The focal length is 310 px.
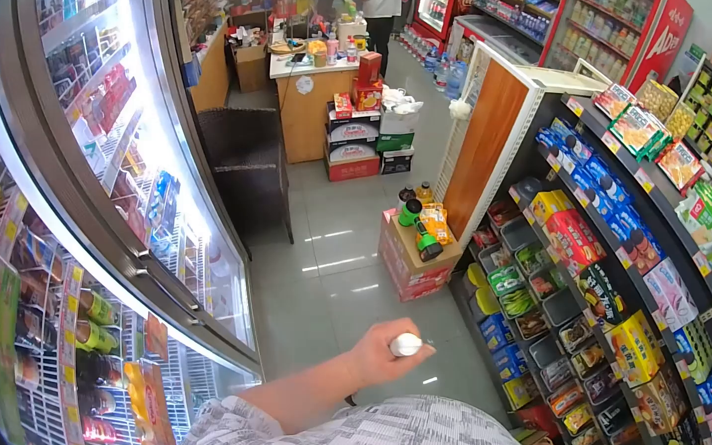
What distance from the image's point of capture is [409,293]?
1721mm

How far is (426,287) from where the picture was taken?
5.653 feet

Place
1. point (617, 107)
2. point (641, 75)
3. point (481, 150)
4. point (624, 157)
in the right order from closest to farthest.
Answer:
point (624, 157) < point (617, 107) < point (481, 150) < point (641, 75)

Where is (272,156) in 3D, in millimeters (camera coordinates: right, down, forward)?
(-551, -413, 1888)

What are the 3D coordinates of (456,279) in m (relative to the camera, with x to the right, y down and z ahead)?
(0.607, 0.359, 1.785)

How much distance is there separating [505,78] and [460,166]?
1.662ft

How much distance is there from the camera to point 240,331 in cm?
144.8

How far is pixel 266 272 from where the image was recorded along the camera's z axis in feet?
6.39

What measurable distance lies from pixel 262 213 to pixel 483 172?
4.751ft

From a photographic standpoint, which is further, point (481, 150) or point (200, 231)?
point (200, 231)

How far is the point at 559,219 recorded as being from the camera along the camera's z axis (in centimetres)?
89.7

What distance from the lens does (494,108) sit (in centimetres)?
95.7

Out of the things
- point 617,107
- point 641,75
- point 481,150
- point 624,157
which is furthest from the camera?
point 641,75

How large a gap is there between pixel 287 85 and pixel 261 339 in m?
1.60

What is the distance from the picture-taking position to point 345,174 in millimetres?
2614

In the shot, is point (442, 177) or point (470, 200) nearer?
point (470, 200)

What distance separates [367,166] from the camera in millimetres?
2502

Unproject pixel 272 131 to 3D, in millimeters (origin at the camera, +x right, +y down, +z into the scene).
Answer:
(-551, -572, 1856)

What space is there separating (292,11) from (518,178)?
111.32 inches

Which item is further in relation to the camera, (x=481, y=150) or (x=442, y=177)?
(x=442, y=177)

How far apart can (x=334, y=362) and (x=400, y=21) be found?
557.1 centimetres

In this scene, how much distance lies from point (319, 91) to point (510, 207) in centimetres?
150.5

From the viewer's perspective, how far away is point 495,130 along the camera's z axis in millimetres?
992
